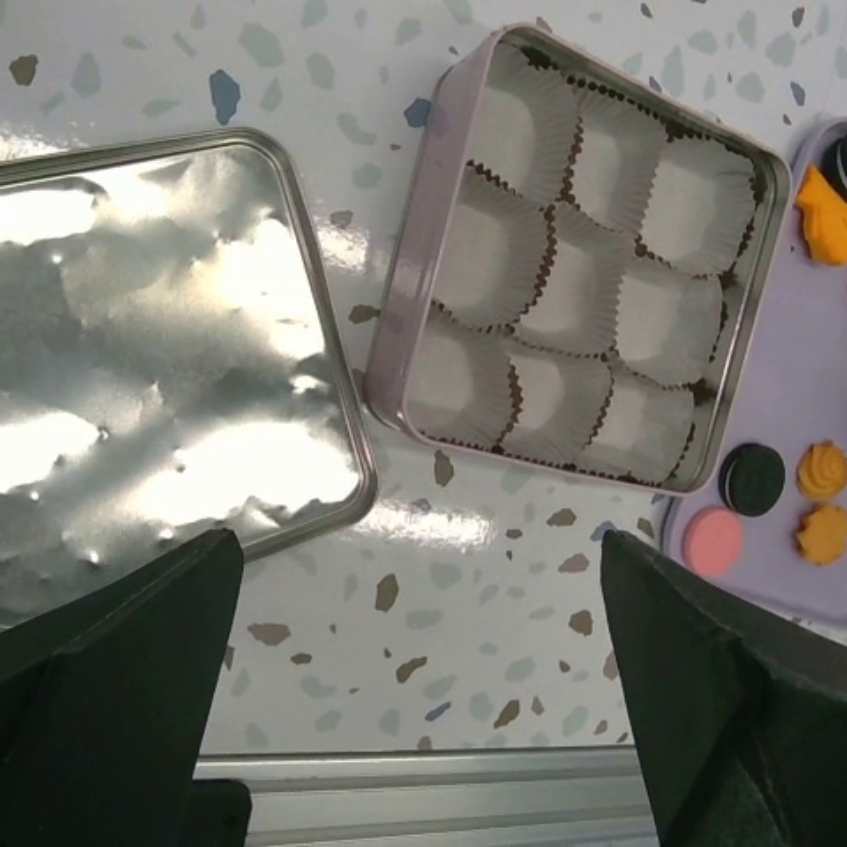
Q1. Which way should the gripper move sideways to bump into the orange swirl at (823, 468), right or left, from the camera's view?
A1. right

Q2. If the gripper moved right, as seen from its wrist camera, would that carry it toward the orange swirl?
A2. yes

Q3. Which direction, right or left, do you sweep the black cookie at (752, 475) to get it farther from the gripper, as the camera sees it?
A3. right

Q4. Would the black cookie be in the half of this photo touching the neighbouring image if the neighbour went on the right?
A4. yes

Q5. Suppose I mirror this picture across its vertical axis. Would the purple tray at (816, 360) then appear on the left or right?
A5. left

